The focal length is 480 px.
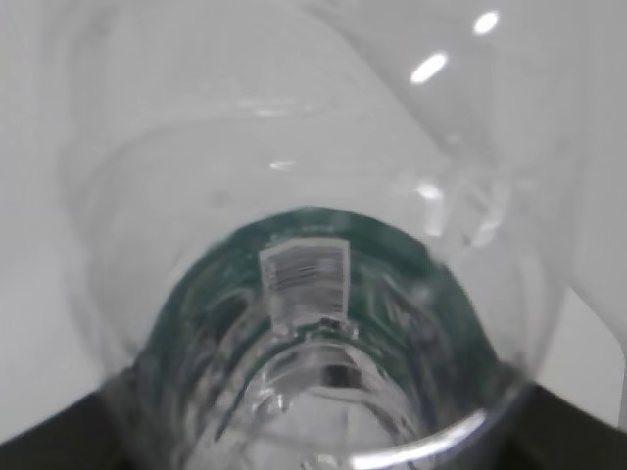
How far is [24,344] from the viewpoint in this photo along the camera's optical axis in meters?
0.255

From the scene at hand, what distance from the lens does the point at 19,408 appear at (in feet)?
0.787

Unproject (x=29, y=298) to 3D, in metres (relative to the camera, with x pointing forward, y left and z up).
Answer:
(0.267, 0.157, -0.045)

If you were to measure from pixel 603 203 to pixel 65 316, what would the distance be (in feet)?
1.247

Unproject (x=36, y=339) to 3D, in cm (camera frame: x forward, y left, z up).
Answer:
(25.9, 14.9, -6.5)

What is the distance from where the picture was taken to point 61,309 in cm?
27.2

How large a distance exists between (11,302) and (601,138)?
1.351ft

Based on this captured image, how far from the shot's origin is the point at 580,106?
0.377 meters

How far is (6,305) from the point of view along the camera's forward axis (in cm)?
25.9

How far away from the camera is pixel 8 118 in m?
0.307

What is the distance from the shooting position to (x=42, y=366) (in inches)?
10.02

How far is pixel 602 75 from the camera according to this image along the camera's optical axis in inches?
14.60

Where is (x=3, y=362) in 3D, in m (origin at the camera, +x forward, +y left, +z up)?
(0.246, 0.159, -0.074)

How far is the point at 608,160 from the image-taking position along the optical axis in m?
0.369
